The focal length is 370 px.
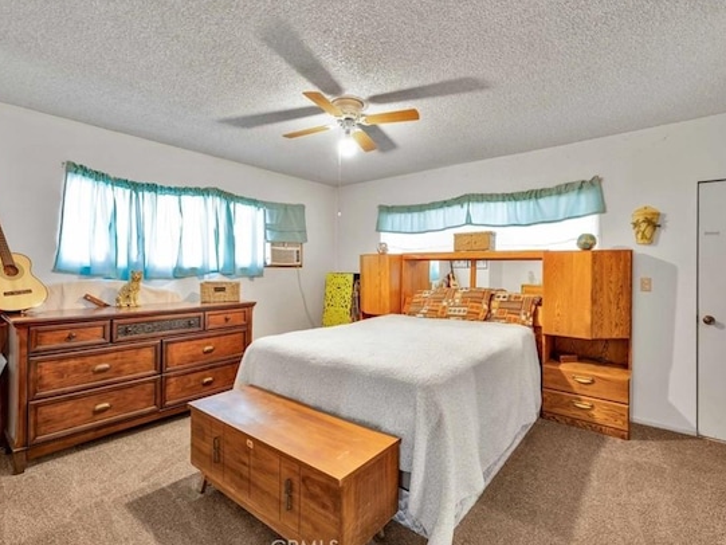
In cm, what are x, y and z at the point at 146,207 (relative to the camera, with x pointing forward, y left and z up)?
(356, 203, 61)

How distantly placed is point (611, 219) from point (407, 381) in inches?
105

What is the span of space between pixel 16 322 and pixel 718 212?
4.98m

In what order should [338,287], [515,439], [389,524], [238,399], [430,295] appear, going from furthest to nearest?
[338,287], [430,295], [515,439], [238,399], [389,524]

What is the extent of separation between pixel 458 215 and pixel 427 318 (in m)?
1.29

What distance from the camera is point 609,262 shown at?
9.89 feet

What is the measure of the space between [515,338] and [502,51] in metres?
1.93

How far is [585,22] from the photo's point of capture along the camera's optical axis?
1.75 metres

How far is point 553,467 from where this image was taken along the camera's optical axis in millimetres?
2402

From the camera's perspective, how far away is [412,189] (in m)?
4.64

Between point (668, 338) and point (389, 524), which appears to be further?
point (668, 338)

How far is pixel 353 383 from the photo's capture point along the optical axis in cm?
200

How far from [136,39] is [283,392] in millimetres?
2101

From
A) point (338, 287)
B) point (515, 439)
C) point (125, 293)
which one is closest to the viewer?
point (515, 439)

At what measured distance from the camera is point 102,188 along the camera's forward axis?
10.8 ft

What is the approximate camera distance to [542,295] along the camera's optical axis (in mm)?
3293

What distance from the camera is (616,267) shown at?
3014 millimetres

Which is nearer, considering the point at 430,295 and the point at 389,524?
the point at 389,524

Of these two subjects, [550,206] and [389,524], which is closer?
[389,524]

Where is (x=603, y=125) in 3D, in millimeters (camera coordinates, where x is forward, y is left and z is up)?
(3011, -1995, 1215)

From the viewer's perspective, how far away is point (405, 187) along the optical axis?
4.70 metres

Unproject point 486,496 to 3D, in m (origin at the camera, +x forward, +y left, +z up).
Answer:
(2.11, -0.71, -1.29)

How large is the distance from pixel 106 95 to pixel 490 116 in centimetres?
278
